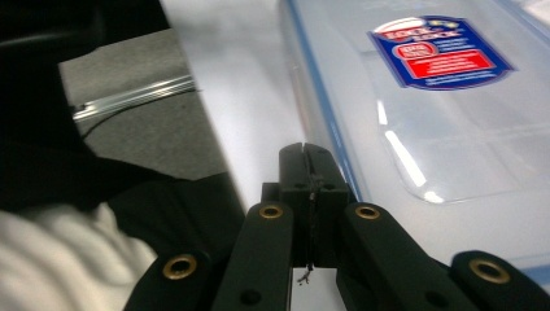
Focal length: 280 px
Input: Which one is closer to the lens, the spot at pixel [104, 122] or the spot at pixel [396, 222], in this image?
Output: the spot at pixel [396, 222]
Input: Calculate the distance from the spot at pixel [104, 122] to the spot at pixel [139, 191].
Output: 1.011 m
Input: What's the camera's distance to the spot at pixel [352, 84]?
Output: 0.212 m
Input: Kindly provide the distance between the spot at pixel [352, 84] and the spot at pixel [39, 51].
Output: 0.227 m
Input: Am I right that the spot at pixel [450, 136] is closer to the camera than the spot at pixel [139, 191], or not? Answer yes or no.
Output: yes
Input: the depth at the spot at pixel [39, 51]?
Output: 0.199 m
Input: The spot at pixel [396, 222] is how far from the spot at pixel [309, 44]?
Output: 0.200 m
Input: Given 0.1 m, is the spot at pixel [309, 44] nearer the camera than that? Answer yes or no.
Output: no
